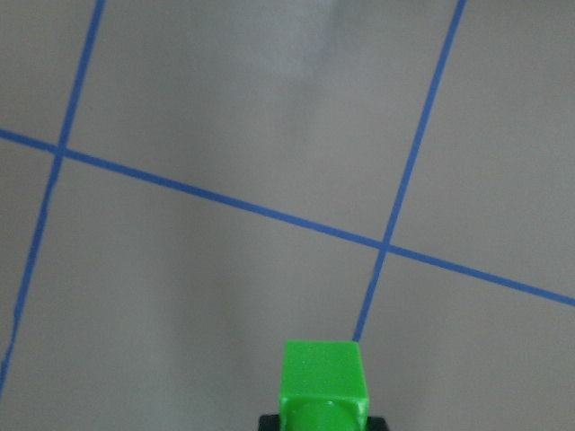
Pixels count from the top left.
the point at (484, 206) camera distance: 53.1 centimeters.
the point at (402, 311) camera distance: 53.1 centimeters.
the point at (165, 153) camera distance: 48.6 centimeters.
the point at (305, 415) camera distance: 14.3 centimeters.
the point at (191, 213) camera distance: 49.5 centimeters.
the point at (292, 247) camera distance: 51.0 centimeters.
the point at (77, 329) camera distance: 49.2 centimeters.
